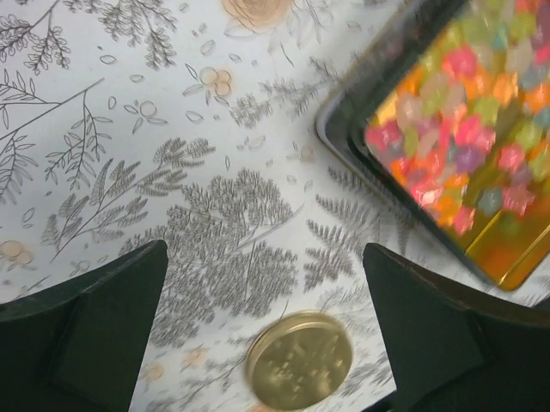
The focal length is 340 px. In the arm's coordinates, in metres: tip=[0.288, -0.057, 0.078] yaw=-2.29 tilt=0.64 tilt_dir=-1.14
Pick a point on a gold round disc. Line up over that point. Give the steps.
Gold round disc: pixel (298, 360)
Where the gripper would land: (235, 208)
Offset right in the image: about 0.043 m
Offset up in the image: about -0.120 m
Image right, in the arm's axes = (cos(yaw), sin(yaw)) = (cos(-2.29), sin(-2.29)) = (-0.659, -0.752)
Image up, in the arm's axes = (-sin(yaw), cos(yaw)) = (0.752, -0.659)
Move = offset right * image right + offset up * image up = 0.043 * (-0.659, -0.752) + (-0.120) * (0.752, -0.659) = (-0.119, 0.047) m
Target = tip + move = (0.288, -0.057) + (-0.119, 0.047) = (0.169, -0.010) m
Length of the move = sqrt((-0.119)^2 + 0.047^2) = 0.128 m
Lined up before moving (within 0.02 m)? 0.128 >= 0.02, so no
